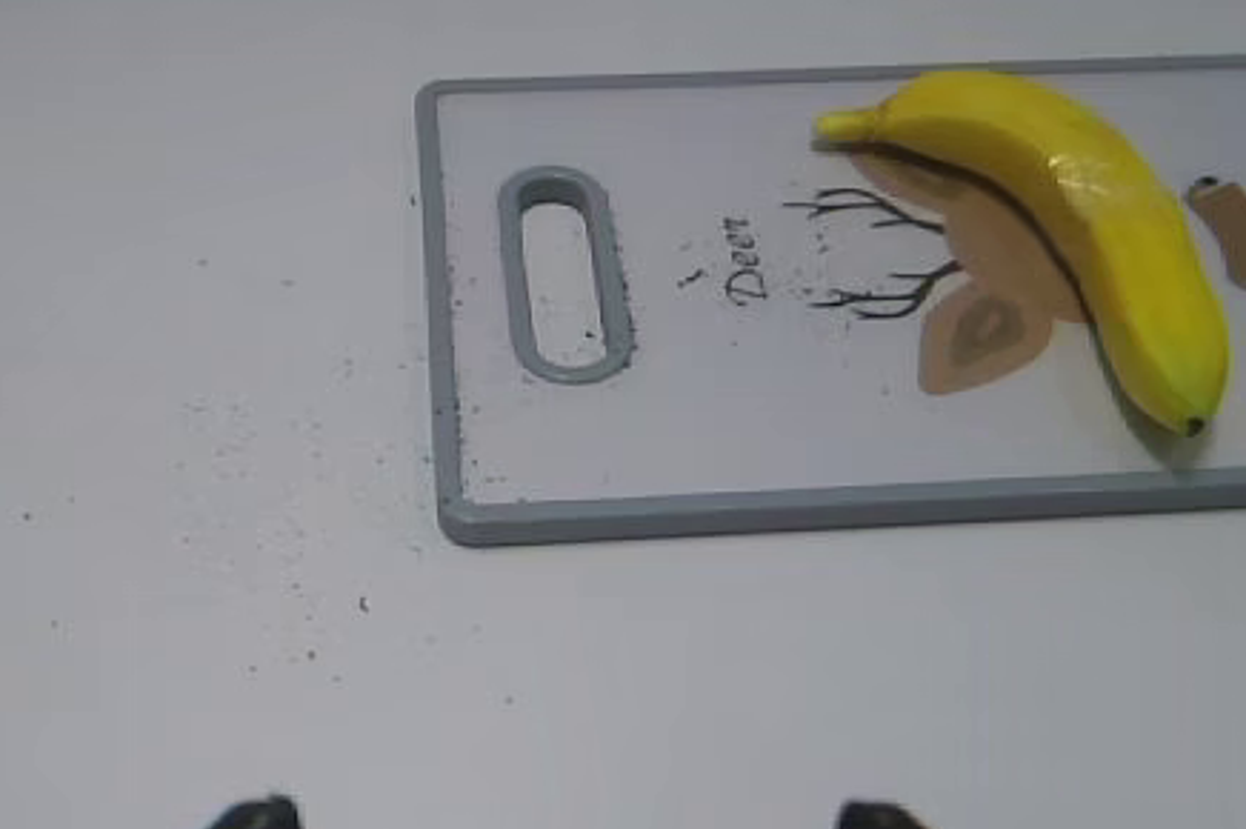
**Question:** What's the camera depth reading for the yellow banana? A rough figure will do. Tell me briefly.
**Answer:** About 450 mm from the camera.

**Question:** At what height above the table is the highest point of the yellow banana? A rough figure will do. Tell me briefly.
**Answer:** Its top is 36 mm up.

